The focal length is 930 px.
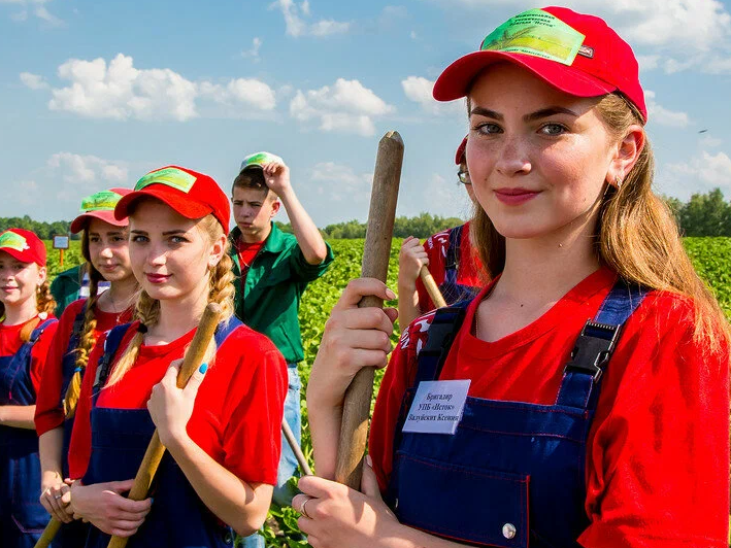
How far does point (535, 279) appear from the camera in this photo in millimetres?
1566

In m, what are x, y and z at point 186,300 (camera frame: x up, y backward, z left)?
(-0.08, -2.74, 0.53)

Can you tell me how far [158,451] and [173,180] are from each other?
812 millimetres

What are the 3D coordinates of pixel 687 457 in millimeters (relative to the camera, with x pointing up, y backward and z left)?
(-249, -1307, -428)

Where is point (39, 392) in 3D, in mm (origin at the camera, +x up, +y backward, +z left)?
(-460, -3482, 1259)

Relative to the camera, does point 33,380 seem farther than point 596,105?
Yes

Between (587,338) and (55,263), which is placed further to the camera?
(55,263)

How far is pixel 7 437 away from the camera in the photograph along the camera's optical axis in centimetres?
398

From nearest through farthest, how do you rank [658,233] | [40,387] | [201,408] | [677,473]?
[677,473], [658,233], [201,408], [40,387]

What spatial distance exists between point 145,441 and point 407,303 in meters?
1.05

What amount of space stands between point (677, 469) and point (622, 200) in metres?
0.45

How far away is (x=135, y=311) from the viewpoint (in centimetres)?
295

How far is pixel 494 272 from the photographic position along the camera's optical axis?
6.02 ft

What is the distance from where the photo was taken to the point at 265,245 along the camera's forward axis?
4796 mm

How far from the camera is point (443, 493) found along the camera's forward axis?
1.44 m

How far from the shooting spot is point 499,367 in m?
1.47

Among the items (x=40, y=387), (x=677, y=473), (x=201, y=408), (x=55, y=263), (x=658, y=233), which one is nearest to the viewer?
(x=677, y=473)

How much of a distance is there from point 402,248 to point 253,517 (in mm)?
1019

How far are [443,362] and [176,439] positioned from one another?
0.95 meters

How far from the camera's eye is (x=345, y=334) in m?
1.61

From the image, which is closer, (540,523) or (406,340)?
(540,523)

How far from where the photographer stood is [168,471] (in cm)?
248

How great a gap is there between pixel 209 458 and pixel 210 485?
0.22 ft
